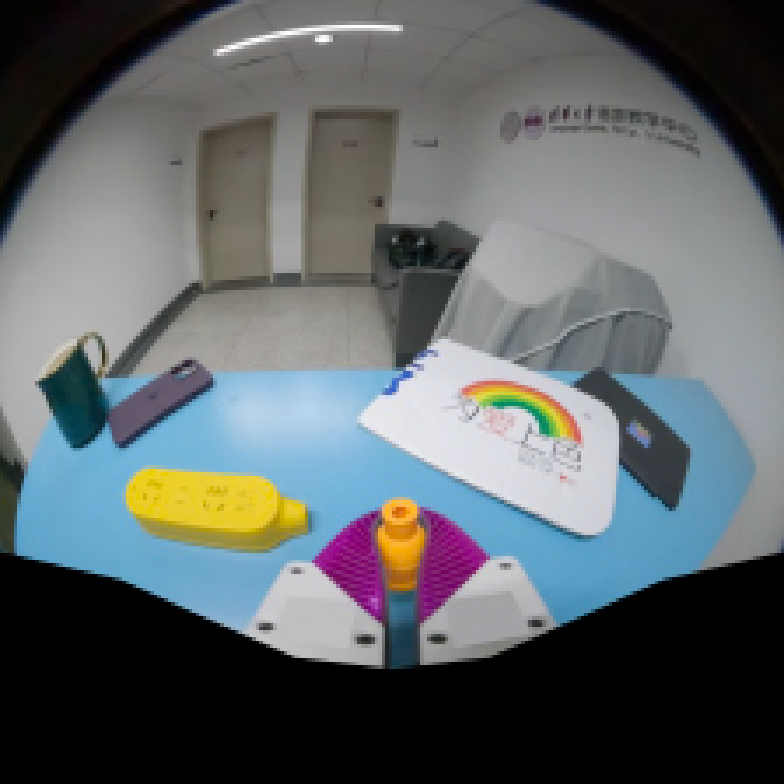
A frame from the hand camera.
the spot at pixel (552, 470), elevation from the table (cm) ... 1.6
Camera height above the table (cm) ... 22.8
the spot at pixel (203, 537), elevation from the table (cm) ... 1.5
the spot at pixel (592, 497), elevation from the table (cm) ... 1.8
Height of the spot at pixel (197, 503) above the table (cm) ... 3.2
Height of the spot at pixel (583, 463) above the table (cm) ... 1.9
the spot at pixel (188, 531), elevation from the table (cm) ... 2.1
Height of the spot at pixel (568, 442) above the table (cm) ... 1.9
